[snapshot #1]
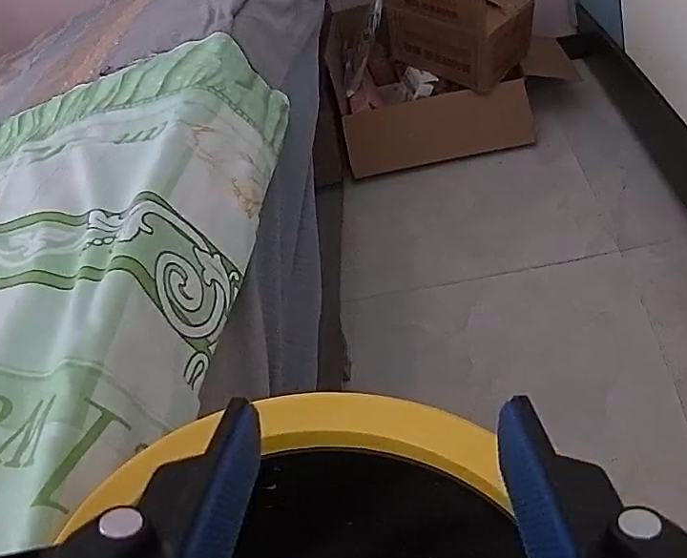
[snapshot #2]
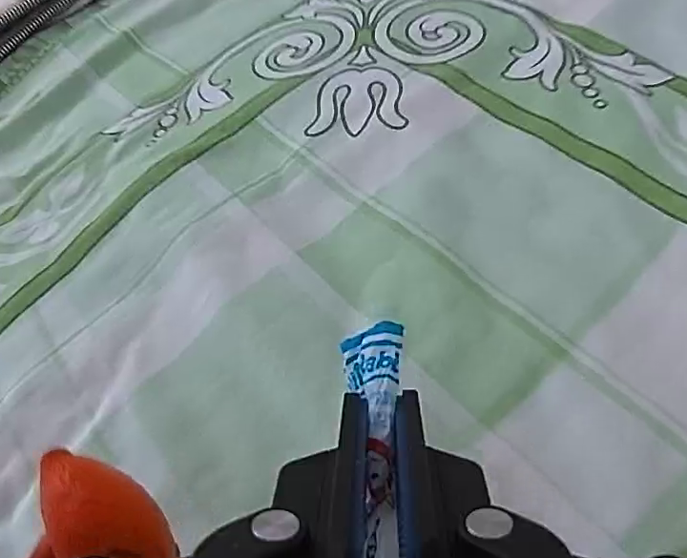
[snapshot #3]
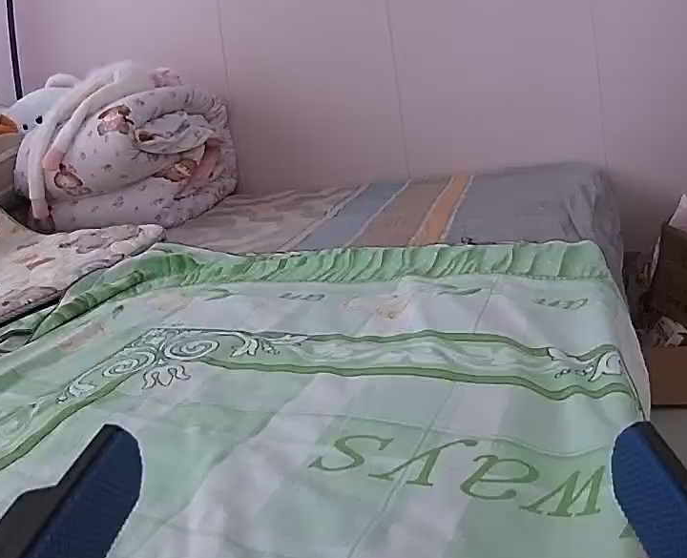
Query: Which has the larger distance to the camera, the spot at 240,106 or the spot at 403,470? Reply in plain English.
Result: From the camera's viewpoint, the farther of the spot at 240,106 and the spot at 403,470 is the spot at 240,106.
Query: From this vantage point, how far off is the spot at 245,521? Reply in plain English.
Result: The camera is separated from the spot at 245,521 by 38.1 cm.
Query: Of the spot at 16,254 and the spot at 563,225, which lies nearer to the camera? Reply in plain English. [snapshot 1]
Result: In the depth comparison of the spot at 16,254 and the spot at 563,225, the closer one is the spot at 16,254.
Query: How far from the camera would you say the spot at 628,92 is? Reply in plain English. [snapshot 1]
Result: The spot at 628,92 lies at roughly 113.0 cm from the camera.
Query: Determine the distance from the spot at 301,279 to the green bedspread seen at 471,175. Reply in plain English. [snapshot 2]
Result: A string stretched from the spot at 301,279 to the green bedspread seen at 471,175 would measure 9.4 cm.
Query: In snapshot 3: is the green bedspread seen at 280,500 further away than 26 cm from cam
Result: Yes.
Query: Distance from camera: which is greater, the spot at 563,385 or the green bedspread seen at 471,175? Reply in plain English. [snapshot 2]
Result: Given the spot at 563,385 and the green bedspread seen at 471,175, the farther one from the lens is the green bedspread seen at 471,175.
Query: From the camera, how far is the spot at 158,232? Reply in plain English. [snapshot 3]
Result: The spot at 158,232 lies at roughly 132.6 cm from the camera.
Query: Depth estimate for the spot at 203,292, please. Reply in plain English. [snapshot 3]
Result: The spot at 203,292 is at a depth of 95.7 cm.
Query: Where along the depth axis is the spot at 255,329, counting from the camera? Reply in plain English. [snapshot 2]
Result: The spot at 255,329 appears at a camera distance of 25.5 cm.
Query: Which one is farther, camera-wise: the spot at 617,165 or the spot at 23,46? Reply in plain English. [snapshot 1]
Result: For the spot at 617,165 versus the spot at 23,46, the deeper object is the spot at 23,46.
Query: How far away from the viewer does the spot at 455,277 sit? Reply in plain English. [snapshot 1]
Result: From the lens, the spot at 455,277 is about 105.7 cm away.
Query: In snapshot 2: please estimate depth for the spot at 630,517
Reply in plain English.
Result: In camera coordinates, the spot at 630,517 has a depth of 17.0 cm.
